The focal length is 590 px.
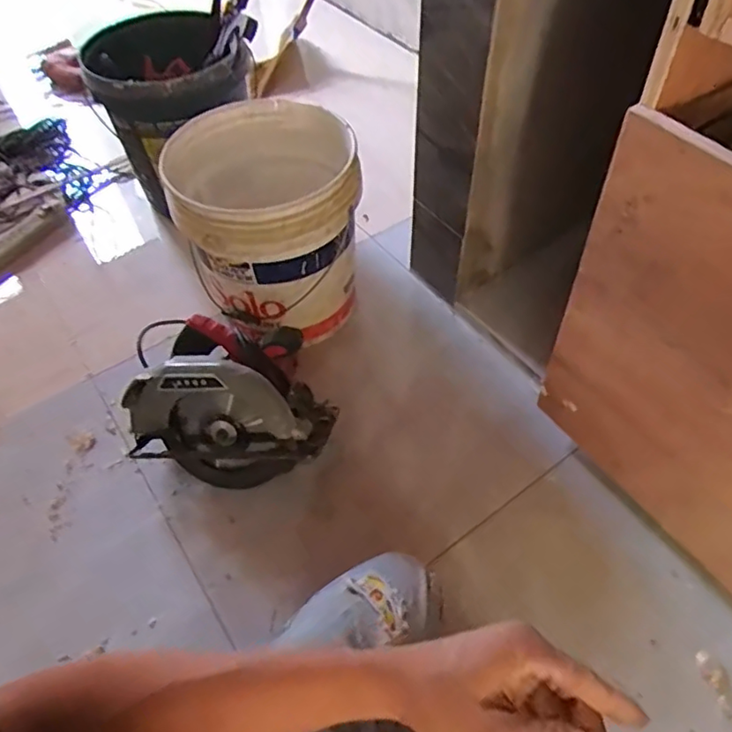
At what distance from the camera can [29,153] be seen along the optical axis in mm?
1506

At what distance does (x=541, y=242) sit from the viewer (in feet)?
3.60

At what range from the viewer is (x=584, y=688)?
1.143ft

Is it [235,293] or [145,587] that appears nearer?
[145,587]

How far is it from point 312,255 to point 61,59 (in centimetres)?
150.2

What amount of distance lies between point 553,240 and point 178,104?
2.379ft

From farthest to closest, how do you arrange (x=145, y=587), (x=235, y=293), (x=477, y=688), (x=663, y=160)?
(x=235, y=293) → (x=145, y=587) → (x=663, y=160) → (x=477, y=688)

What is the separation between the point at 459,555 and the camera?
0.82 metres

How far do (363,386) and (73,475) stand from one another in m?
0.51

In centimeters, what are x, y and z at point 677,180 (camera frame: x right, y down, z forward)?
(27.8, -16.6, 51.7)

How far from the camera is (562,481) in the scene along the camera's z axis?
0.89 m

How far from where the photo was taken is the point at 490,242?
38.75 inches

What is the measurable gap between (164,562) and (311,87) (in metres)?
1.37

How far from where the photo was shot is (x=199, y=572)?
83.3 centimetres

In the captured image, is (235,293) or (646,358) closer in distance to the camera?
(646,358)

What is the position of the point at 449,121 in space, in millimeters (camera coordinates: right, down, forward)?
(124, -365, 869)

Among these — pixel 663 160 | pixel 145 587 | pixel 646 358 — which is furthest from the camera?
pixel 145 587

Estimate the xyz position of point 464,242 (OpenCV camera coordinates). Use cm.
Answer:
(16.1, -20.1, 95.8)

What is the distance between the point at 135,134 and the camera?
3.640ft

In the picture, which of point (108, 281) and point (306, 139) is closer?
point (306, 139)

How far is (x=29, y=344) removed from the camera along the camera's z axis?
44.15 inches

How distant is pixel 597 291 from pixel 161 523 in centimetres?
66.4

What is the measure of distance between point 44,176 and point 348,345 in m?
0.94
